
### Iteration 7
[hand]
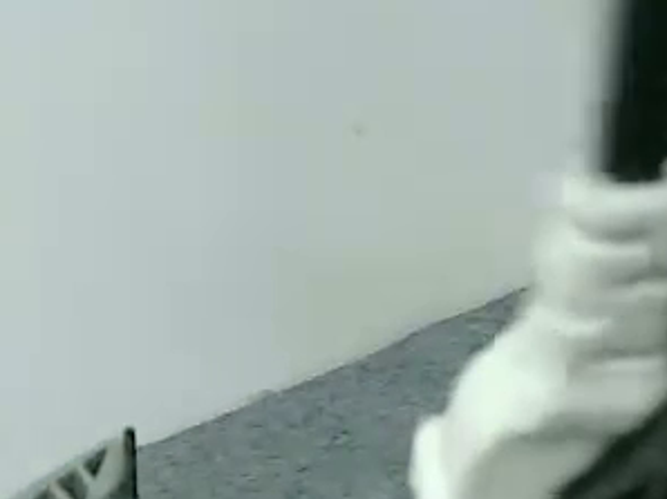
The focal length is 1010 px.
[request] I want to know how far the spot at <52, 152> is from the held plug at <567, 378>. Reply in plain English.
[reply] As the crow flies, the spot at <52, 152> to the held plug at <567, 378> is 15.7 inches.
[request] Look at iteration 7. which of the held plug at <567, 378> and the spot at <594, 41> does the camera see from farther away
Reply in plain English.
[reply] Of the held plug at <567, 378> and the spot at <594, 41>, the more distant from the viewpoint is the spot at <594, 41>.

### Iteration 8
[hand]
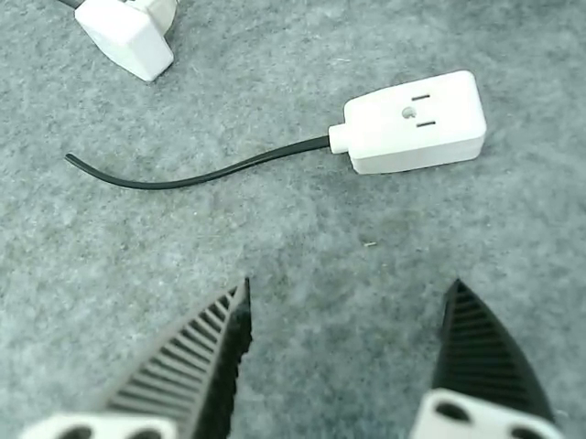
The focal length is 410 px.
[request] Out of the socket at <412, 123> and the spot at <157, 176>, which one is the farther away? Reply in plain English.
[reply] From the camera's viewpoint, the farther of the socket at <412, 123> and the spot at <157, 176> is the spot at <157, 176>.
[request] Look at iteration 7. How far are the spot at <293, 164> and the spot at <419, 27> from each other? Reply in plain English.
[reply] The distance from the spot at <293, 164> to the spot at <419, 27> is 3.8 inches.
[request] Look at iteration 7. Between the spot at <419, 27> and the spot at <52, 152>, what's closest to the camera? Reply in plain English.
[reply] Of the spot at <419, 27> and the spot at <52, 152>, the lower depth value goes to the spot at <52, 152>.
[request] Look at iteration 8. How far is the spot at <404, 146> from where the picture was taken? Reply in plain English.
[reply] The distance between the camera and the spot at <404, 146> comes out to 6.0 inches.
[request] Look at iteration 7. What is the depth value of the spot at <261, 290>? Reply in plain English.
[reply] The camera is separated from the spot at <261, 290> by 20.9 inches.
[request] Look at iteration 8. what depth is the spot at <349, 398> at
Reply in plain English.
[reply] The scene depth at the spot at <349, 398> is 5.6 inches.
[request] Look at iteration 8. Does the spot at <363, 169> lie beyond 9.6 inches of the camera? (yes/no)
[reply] no
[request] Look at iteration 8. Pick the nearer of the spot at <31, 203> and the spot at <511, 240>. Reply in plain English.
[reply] Between the spot at <511, 240> and the spot at <31, 203>, the nearer to the camera turns out to be the spot at <511, 240>.
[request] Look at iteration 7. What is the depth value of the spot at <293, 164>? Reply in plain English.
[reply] Along the camera's viewing axis, the spot at <293, 164> is 20.4 inches out.
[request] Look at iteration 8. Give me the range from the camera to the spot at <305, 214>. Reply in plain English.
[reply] Seen from the camera, the spot at <305, 214> lies at a depth of 6.7 inches.
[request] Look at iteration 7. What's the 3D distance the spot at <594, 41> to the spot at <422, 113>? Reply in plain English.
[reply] Between the spot at <594, 41> and the spot at <422, 113>, the distance is 4.5 inches.
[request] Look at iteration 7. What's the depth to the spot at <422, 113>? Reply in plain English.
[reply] From the lens, the spot at <422, 113> is about 21.5 inches away.
